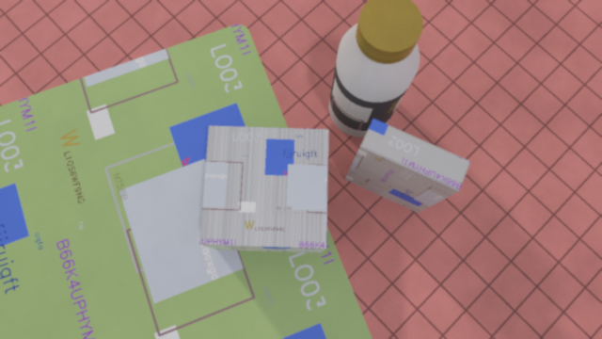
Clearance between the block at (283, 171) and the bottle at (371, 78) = 2 centimeters
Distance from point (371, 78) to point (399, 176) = 5 centimeters
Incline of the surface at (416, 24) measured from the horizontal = 0°
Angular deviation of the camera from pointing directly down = 13°
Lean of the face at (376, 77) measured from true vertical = 22°
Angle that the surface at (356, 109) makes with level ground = 90°
